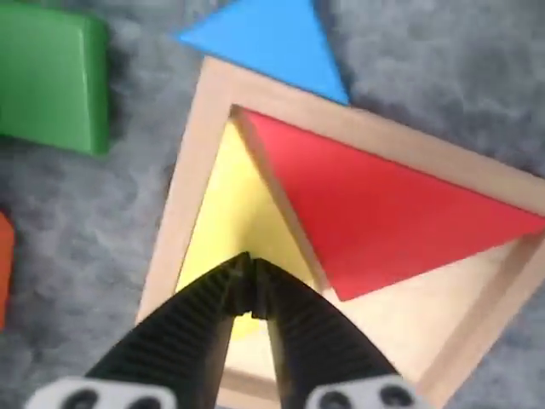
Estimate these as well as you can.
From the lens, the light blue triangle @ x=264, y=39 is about 10.3 cm away.
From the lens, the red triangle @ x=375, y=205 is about 11.7 cm away.
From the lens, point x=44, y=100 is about 10.9 cm away.
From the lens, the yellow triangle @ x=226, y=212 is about 12.3 cm away.
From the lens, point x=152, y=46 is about 11.1 cm away.
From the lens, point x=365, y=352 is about 8.6 cm away.
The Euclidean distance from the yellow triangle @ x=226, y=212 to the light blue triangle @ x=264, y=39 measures 5.2 cm.
